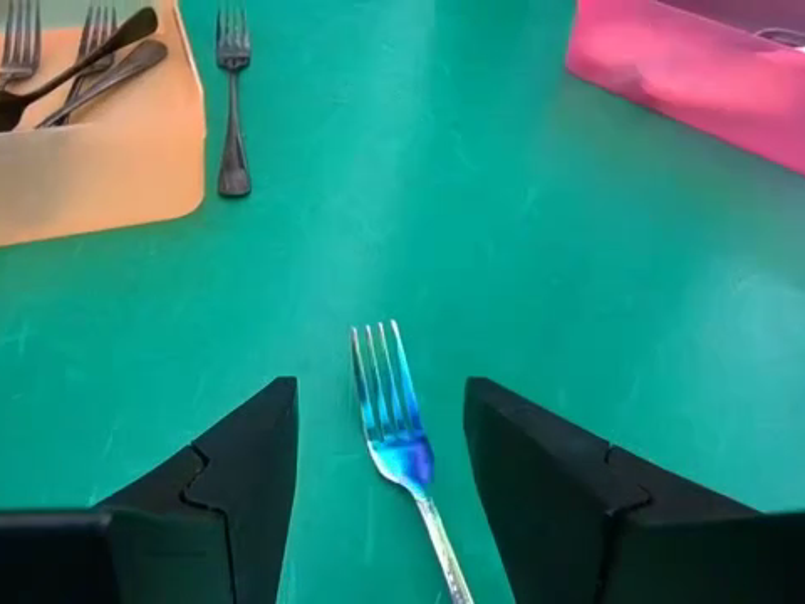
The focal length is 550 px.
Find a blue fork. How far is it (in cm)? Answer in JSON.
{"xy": [399, 447], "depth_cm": 21.9}
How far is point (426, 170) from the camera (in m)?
0.336
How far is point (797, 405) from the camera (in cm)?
24.6
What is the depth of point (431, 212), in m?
0.312
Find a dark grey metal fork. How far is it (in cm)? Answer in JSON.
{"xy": [232, 64], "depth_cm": 39.0}
